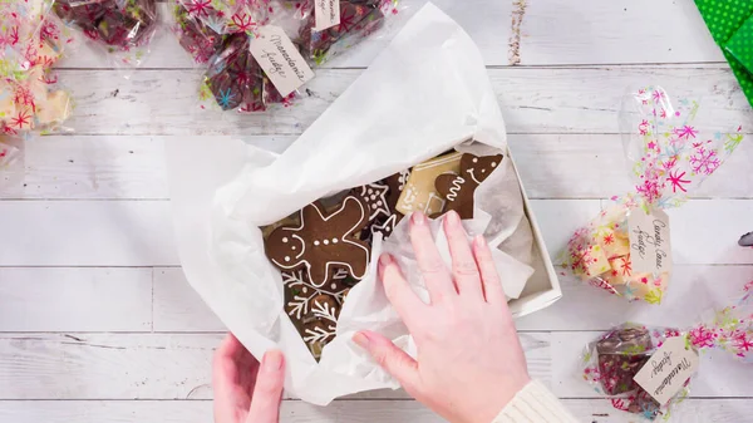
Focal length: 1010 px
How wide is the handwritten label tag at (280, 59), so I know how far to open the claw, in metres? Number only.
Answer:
0.037
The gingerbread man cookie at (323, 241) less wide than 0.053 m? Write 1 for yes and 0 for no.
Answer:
0
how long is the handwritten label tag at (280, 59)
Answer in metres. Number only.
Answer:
0.066
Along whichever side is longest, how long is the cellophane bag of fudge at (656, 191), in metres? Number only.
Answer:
0.194
